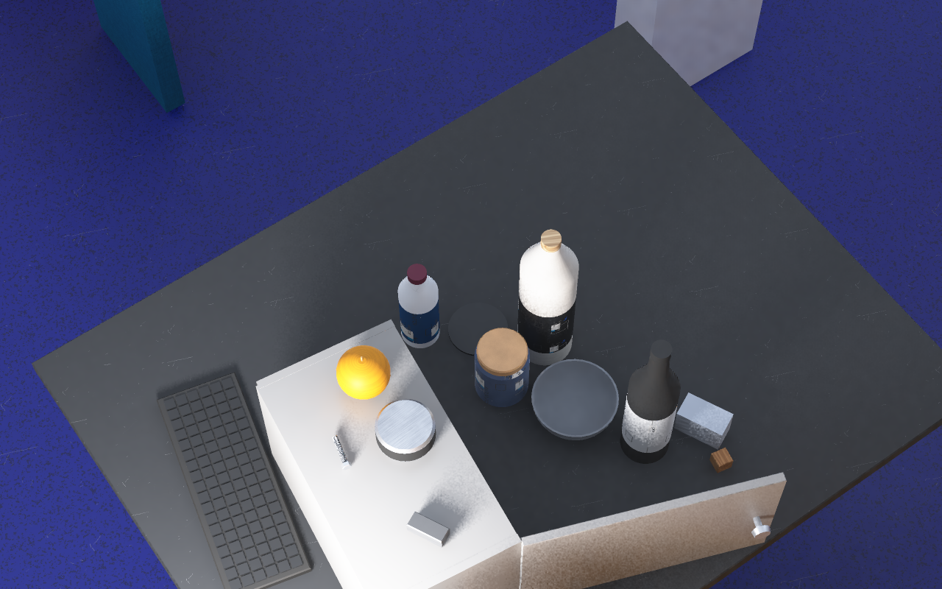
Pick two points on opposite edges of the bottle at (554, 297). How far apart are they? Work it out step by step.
Real span ≈ 8.5 cm
Edge pixels: (519, 296), (576, 298)
Apparent span = sqrt((576 - 519)^2 + (298 - 296)^2) = 57 px
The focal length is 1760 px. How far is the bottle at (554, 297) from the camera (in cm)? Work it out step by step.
Distance from the camera = focal length * real span / apparent span = 1760 * 8.5 / 57 = 262.5 cm
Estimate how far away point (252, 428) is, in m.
2.736
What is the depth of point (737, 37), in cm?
403.4
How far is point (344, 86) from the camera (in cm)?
408.5
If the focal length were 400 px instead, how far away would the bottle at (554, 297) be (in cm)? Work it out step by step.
Distance from the camera = focal length * real span / apparent span = 400 * 8.5 / 57 = 59.6 cm
